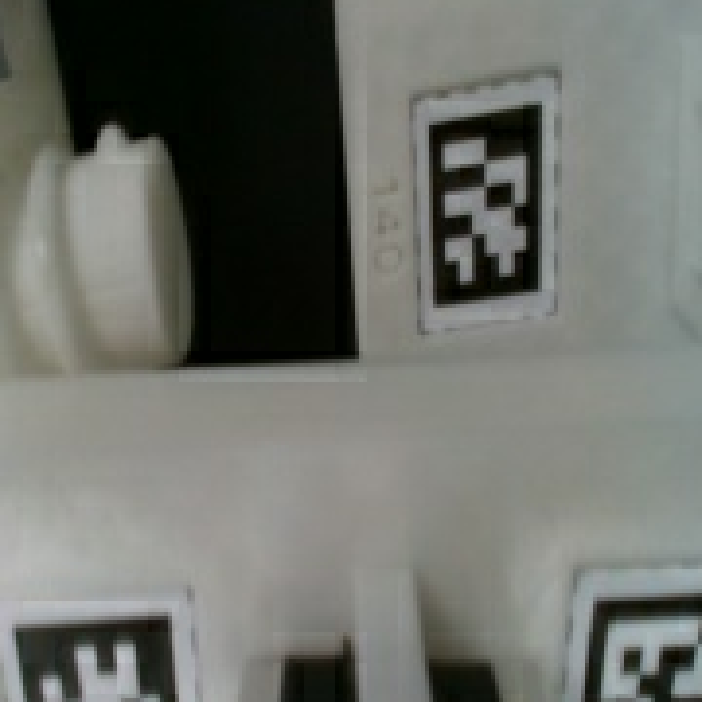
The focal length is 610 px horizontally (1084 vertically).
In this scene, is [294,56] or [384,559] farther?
[294,56]

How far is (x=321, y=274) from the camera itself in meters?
0.13

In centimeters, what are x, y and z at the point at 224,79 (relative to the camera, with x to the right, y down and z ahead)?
(-2.5, -3.0, 12.0)

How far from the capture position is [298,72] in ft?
0.39

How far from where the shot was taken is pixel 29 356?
8.9 cm

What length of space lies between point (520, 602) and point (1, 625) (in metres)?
0.06

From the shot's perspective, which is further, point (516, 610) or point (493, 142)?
point (493, 142)

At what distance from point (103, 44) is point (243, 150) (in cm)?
2.8

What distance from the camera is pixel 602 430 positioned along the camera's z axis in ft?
0.24

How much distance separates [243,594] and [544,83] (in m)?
0.07

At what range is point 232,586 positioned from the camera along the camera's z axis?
7.4 cm

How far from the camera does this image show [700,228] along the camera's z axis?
0.10 meters

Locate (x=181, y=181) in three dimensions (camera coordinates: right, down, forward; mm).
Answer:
(-34, -19, 124)

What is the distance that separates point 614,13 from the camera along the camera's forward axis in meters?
0.11

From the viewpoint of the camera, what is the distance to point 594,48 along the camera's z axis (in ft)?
0.35

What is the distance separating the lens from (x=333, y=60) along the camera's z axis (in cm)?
11.9

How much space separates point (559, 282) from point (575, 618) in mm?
48

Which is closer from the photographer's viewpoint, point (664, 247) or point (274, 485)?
point (274, 485)

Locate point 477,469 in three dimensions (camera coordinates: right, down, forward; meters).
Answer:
(0.015, 0.008, 0.072)

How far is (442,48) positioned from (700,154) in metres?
0.04
